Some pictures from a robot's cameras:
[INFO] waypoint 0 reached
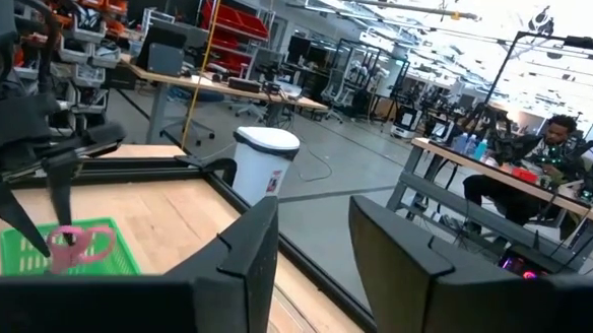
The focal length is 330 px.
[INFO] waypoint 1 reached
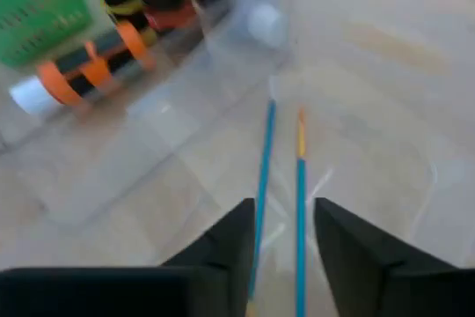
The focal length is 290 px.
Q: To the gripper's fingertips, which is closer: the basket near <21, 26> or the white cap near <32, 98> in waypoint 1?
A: white cap
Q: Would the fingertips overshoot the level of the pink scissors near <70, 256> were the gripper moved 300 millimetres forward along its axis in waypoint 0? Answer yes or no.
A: Yes
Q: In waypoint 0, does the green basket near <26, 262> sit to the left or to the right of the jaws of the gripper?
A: left
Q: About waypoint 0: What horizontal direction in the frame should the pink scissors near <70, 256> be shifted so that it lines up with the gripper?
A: right
